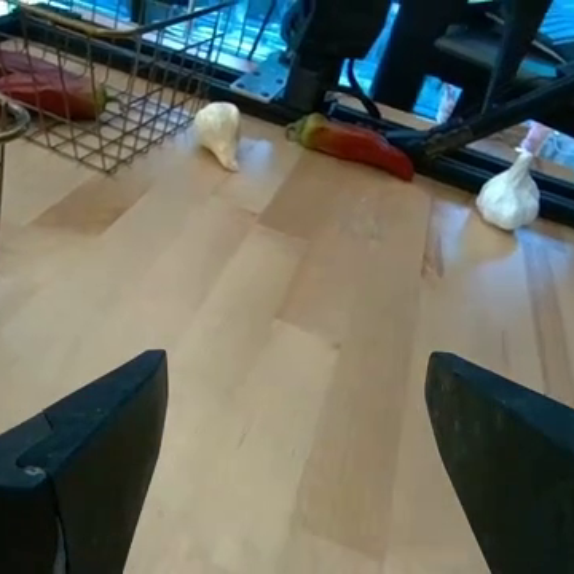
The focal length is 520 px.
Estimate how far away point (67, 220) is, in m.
0.389
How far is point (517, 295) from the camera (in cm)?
44.0
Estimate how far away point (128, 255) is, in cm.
37.3
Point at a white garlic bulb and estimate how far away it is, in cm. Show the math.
Position in the image: (217, 118)
Opposite edges: (217, 102), (217, 158)
Size in the image = 158 - 102 = 56 px
Real size: about 5.3 cm
Depth = focal length * real size / size in the image = 520 * 5.3 / 56 = 49.2 cm
